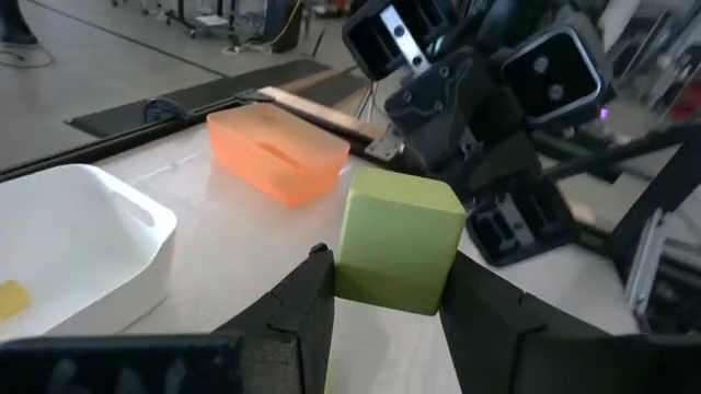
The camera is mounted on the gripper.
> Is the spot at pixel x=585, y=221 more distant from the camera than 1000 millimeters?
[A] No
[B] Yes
[A]
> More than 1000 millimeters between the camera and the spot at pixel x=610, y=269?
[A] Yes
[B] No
[B]
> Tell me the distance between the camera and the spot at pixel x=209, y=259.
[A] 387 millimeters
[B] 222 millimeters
[A]
